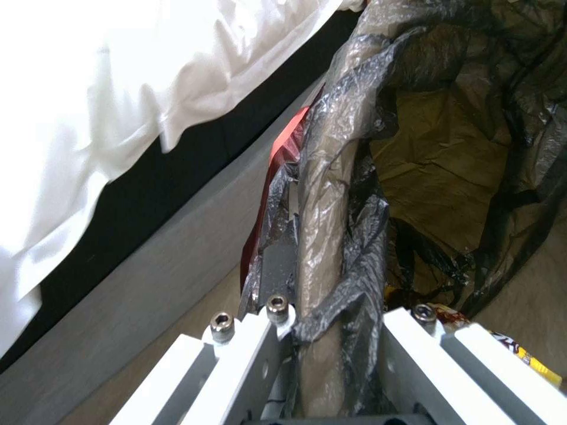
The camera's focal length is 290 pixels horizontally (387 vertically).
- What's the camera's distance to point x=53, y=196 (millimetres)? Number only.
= 275
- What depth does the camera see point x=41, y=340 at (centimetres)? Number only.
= 46.0
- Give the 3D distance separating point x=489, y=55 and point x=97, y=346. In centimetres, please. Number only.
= 62.9
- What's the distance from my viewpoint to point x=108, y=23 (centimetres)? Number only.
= 29.1
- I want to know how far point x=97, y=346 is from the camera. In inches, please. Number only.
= 20.7
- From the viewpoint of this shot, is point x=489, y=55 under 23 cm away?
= yes
